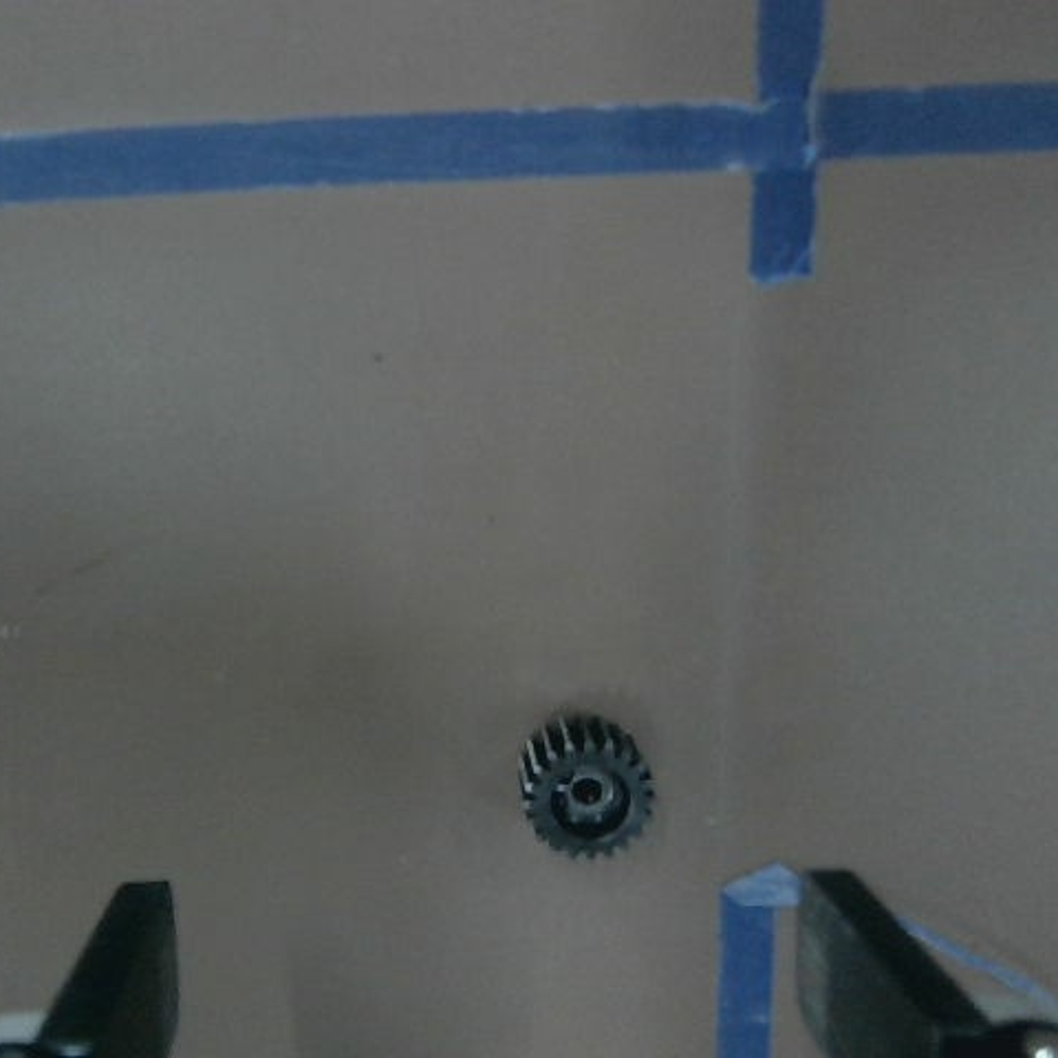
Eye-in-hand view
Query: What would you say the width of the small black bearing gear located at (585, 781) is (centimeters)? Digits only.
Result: 2.2
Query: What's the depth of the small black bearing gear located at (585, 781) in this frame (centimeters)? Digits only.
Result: 17.5
